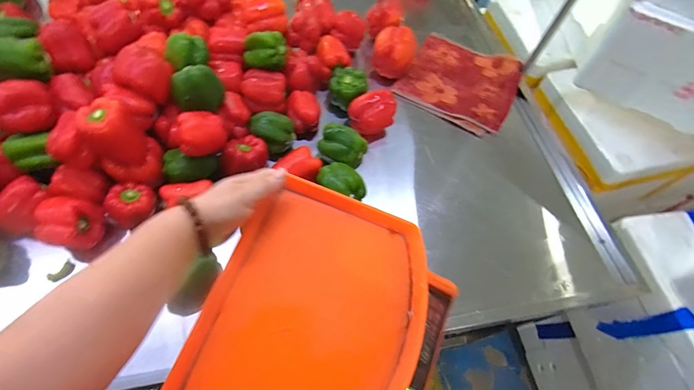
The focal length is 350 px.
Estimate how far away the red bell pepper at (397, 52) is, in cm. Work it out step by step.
Edges: (394, 26), (394, 79)
True size ≈ 12.6 cm
Size in pixels = 79 - 26 = 53 px
Depth = focal length · true size / size in pixels = 350 · 12.6 / 53 = 83.2 cm
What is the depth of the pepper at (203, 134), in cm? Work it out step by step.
Edges: (172, 138), (227, 138)
True size ≈ 9.9 cm
Size in pixels = 227 - 172 = 55 px
Depth = focal length · true size / size in pixels = 350 · 9.9 / 55 = 63.0 cm
